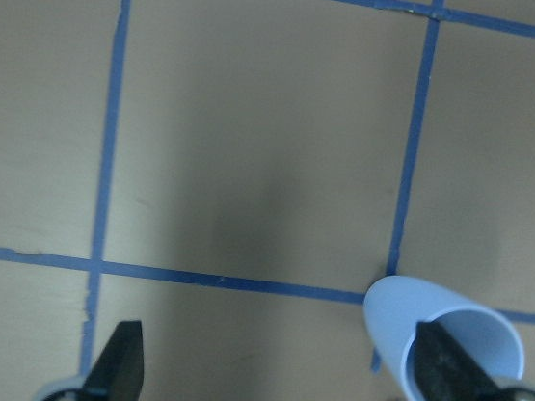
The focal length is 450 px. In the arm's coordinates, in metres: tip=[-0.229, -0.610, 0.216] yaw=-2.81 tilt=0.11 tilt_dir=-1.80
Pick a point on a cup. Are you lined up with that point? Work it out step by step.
Cup: pixel (399, 300)
Where the gripper would land: (242, 236)
Error right in the image ≈ 0.112 m
Error up in the image ≈ -0.042 m
Image right, in the arm's axes = (cos(yaw), sin(yaw)) = (cos(-2.81), sin(-2.81)) = (-0.946, -0.326)
Image up, in the arm's axes = (-sin(yaw), cos(yaw)) = (0.326, -0.946)
Move = error right × image right + error up × image up = 0.112 × (-0.946, -0.326) + (-0.042) × (0.326, -0.946) = (-0.120, 0.003) m
Goal = tip + move = (-0.229, -0.610) + (-0.120, 0.003) = (-0.349, -0.607) m
Length of the move = √((-0.120)² + 0.003²) = 0.120 m
Lined up (within 0.02 m)? 0.120 ≥ 0.02, so no
